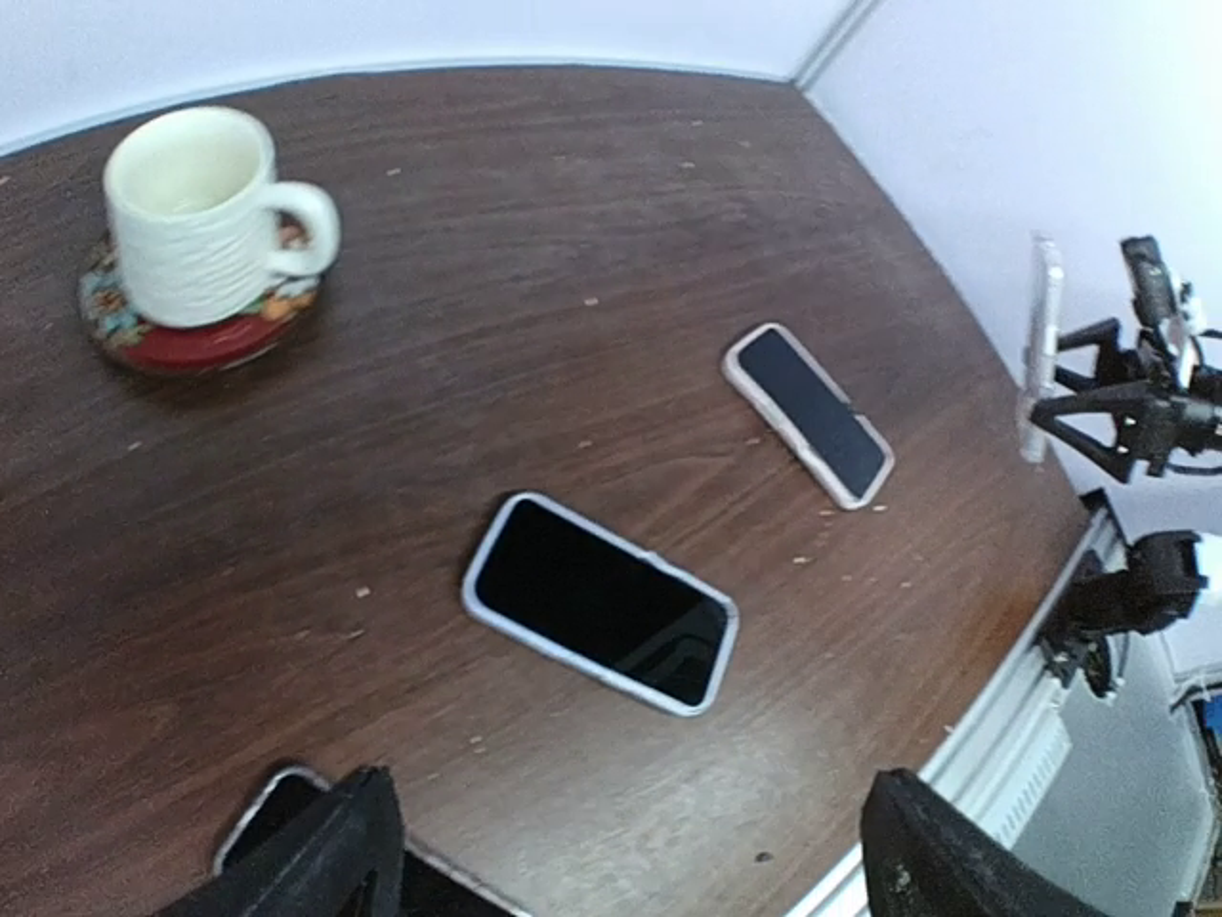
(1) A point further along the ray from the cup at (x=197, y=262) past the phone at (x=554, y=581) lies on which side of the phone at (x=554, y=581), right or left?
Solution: right
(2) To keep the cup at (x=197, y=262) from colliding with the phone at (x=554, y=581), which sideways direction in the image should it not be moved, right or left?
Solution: right
